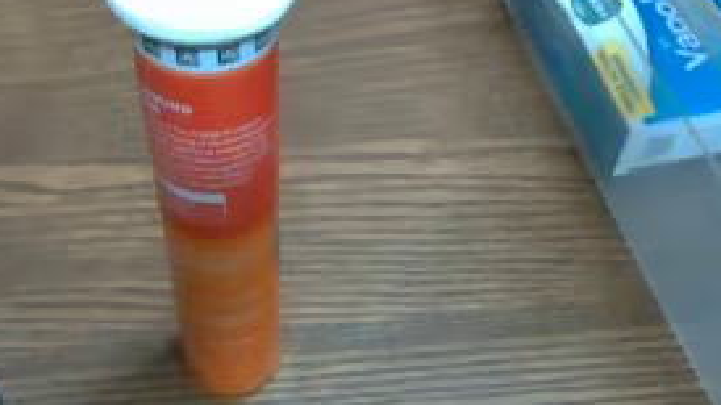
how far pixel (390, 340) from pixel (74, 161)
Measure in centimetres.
about 12.5 centimetres

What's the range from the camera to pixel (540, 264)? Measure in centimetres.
about 28.0 centimetres

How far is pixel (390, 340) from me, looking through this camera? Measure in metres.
about 0.259 metres

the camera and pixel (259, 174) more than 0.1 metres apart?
yes

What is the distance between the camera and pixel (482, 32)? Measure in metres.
about 0.353 metres

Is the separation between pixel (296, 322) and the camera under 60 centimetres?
yes

